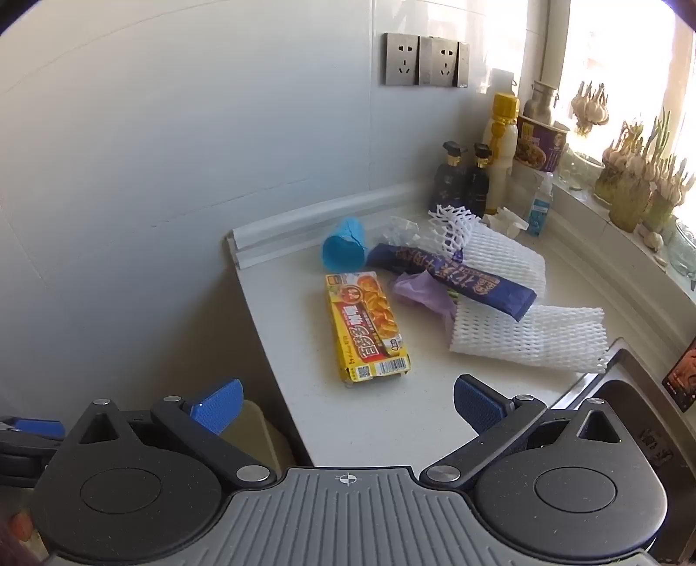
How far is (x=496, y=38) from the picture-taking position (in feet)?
1.349

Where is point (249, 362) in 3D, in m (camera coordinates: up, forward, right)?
(-0.141, 0.696, -0.229)

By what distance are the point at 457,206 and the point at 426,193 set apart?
0.066 m

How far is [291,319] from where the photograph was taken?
1.392 ft

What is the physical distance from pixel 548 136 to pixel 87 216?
0.792 metres

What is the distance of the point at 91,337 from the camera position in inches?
17.82

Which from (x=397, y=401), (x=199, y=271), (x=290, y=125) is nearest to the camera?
(x=397, y=401)

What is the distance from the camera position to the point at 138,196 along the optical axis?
1.193 ft

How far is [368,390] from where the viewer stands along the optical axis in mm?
352

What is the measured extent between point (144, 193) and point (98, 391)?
468mm

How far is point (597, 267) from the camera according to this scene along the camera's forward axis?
0.463m

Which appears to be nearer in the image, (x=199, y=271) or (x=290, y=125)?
(x=290, y=125)

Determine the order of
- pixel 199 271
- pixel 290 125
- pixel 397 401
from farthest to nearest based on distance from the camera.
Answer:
pixel 199 271
pixel 290 125
pixel 397 401

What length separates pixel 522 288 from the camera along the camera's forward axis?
362mm

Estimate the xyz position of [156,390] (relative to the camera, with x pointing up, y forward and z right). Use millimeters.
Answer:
(-202, 614, -437)

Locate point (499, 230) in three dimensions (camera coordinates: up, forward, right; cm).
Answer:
(12.4, 52.4, 26.2)

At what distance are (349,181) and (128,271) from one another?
391 mm

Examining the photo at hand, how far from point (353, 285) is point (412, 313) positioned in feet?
0.290

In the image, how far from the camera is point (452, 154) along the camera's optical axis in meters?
0.502

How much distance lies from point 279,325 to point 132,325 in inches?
12.16

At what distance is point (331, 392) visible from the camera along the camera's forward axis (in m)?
0.349

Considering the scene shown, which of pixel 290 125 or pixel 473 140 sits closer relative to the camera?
pixel 290 125
